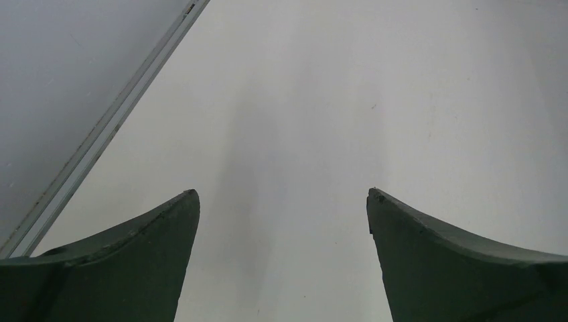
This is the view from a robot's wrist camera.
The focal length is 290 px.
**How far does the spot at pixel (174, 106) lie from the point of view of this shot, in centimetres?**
It's about 29.5 centimetres away.

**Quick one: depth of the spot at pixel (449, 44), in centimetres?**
Maybe 35.1 centimetres.

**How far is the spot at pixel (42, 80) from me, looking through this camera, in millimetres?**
It's about 254 millimetres away.

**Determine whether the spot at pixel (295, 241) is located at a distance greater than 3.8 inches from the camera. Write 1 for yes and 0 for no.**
1

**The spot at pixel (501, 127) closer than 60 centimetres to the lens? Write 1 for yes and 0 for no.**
1

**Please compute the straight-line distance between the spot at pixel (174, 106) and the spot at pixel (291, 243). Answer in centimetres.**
roughly 18.4 centimetres

